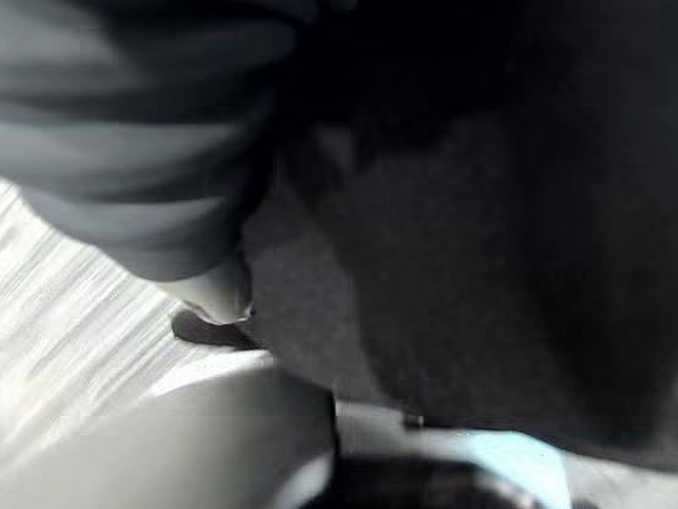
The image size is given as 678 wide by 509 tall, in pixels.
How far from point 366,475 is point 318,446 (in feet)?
0.06

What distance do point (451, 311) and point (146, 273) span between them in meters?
0.07

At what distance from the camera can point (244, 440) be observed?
0.10 meters

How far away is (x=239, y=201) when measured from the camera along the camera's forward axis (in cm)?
7.4

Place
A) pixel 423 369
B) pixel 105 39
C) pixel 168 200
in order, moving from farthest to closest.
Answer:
pixel 423 369 > pixel 168 200 > pixel 105 39

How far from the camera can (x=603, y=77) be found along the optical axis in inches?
2.97

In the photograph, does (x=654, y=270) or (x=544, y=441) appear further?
(x=544, y=441)

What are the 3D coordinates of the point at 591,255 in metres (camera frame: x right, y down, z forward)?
(0.053, 0.000, 0.077)

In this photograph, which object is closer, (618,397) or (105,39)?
(105,39)

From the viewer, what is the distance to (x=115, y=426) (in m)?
0.10

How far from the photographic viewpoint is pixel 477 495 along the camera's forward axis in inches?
4.16

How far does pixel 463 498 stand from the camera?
10.4cm

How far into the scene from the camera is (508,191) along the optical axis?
80 millimetres

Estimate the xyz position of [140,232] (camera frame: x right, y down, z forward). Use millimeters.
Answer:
(-37, -4, 68)

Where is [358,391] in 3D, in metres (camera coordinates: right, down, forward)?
(0.006, 0.040, 0.106)

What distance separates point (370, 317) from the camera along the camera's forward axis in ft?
0.32

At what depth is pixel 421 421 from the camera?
115mm

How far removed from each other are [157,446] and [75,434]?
0.132 feet

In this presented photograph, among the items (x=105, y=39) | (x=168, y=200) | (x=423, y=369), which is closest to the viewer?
(x=105, y=39)

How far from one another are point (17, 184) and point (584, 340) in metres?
0.11

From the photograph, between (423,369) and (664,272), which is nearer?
(664,272)

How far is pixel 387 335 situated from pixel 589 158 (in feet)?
0.20

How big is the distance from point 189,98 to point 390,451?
10.9 centimetres
